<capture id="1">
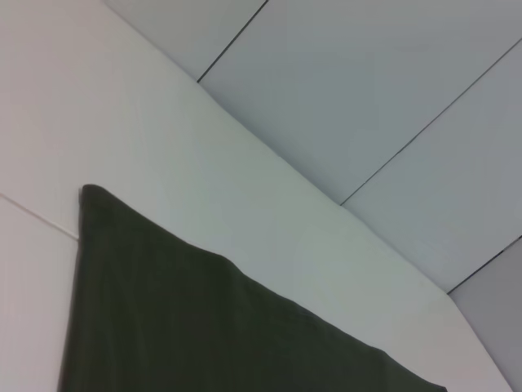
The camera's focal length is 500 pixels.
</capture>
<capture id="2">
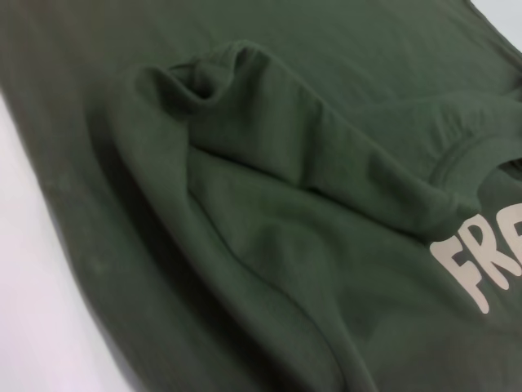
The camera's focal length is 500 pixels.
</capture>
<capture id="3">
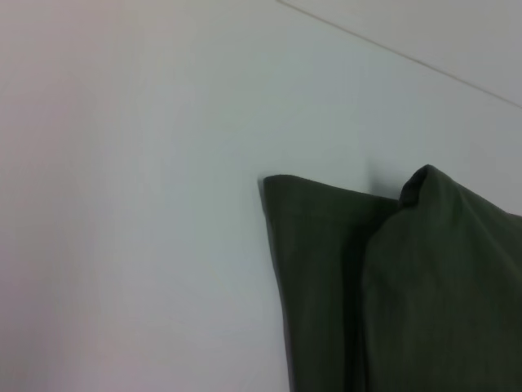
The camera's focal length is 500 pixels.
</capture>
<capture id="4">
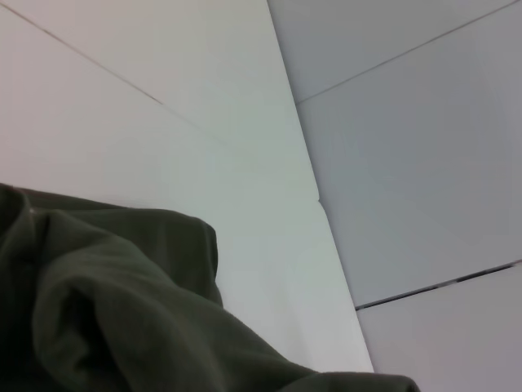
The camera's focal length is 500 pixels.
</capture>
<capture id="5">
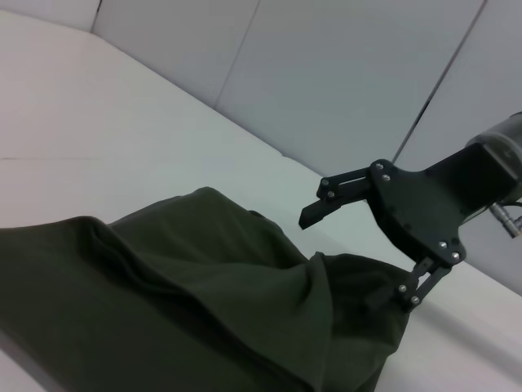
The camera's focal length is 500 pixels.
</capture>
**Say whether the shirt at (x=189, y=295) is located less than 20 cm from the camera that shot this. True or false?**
False.

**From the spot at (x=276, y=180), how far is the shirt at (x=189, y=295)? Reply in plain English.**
roughly 43.5 cm

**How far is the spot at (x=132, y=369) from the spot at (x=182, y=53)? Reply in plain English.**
They're about 85.2 cm apart.

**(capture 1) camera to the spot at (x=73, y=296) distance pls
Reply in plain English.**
27.8 cm or so.

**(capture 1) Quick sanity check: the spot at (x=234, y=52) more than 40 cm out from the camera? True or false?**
True.

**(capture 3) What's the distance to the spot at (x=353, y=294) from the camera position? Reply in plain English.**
I'd say 22.8 cm.

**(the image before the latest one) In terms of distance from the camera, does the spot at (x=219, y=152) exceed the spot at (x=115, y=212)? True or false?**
True.

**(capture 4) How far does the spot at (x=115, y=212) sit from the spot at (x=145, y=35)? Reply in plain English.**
About 21.9 cm.

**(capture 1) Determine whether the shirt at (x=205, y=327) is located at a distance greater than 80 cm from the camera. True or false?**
False.

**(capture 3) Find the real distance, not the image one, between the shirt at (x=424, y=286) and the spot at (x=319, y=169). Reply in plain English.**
About 7.6 cm.

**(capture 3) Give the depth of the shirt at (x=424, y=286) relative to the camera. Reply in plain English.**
Close to 23.9 cm.

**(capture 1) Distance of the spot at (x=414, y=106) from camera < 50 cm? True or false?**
False.

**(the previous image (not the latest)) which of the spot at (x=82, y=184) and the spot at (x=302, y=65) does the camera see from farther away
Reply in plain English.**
The spot at (x=302, y=65), I'd say.

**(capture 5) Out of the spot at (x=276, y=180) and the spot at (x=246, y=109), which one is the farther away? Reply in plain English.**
The spot at (x=246, y=109) lies farther out.

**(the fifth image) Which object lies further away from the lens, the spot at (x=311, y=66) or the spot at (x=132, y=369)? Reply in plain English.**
Looks like the spot at (x=311, y=66).

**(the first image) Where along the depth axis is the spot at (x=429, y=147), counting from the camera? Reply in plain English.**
I'd estimate 95.8 cm.

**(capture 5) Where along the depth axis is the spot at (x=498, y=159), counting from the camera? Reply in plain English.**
Approximately 37.1 cm.

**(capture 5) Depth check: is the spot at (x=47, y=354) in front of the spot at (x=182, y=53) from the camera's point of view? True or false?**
True.

